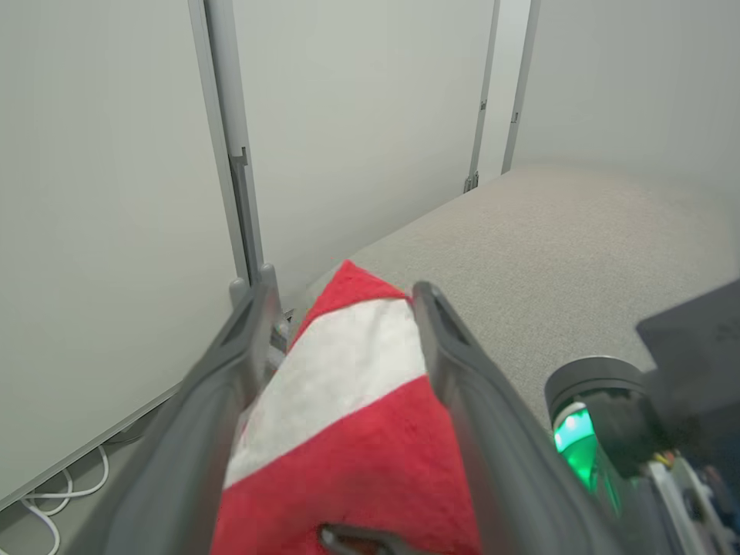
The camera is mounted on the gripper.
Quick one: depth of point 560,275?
54.3 centimeters
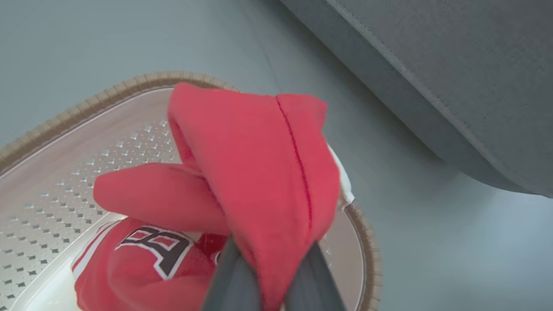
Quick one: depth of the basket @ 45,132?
18.8 centimeters
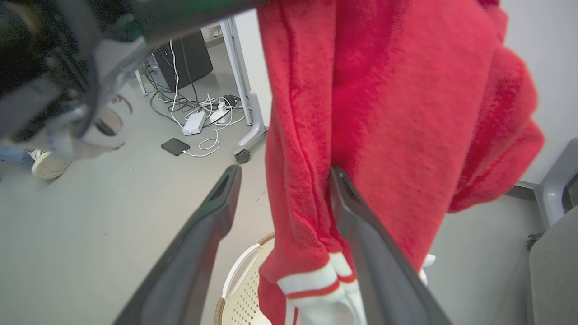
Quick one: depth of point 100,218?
80.6 centimeters
